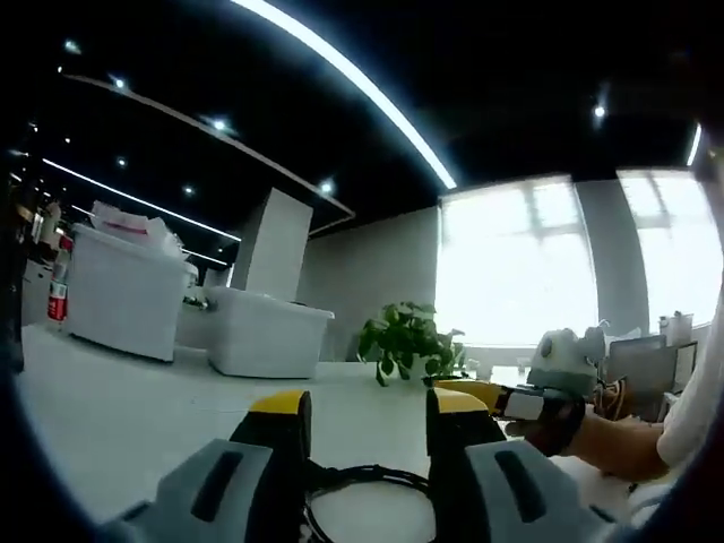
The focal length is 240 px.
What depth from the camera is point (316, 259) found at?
4424 millimetres

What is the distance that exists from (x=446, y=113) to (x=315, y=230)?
3.27 metres

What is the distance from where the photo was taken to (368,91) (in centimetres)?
141.7

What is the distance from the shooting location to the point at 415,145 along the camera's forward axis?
6.440 ft

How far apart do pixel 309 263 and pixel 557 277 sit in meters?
4.07

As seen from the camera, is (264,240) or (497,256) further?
(264,240)

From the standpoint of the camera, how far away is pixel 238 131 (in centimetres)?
220.1

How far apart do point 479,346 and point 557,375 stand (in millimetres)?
2316

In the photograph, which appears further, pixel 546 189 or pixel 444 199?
pixel 444 199

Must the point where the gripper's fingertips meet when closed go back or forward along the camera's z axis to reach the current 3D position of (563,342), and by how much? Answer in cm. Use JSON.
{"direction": "forward", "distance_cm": 5.3}

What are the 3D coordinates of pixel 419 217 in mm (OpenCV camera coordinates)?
(673, -791, 3143)

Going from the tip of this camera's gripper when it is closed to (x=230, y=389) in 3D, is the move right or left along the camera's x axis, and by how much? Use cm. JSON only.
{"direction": "left", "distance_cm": 31.8}

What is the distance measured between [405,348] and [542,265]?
6.722ft

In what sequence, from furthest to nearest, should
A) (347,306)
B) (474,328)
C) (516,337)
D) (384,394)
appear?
(347,306) → (474,328) → (516,337) → (384,394)

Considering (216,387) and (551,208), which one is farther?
(551,208)

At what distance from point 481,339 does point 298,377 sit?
205.8 centimetres

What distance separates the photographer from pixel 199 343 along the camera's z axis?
76.8 cm

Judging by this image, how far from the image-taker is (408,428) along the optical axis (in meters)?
0.39

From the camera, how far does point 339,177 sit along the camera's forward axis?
3.08 m

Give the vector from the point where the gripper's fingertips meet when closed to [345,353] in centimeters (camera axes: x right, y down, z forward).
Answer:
(-34.1, 105.3, 313.7)

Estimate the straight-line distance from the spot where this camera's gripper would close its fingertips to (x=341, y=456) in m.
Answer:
0.24

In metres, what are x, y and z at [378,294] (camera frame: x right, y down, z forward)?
(0.116, 0.253, 3.208)

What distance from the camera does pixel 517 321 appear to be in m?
2.01

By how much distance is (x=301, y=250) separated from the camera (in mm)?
3234

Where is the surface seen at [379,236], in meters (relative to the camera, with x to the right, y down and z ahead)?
(0.146, -0.578, 3.528)

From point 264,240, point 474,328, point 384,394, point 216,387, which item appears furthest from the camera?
point 264,240

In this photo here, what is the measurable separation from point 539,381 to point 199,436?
42.0 cm
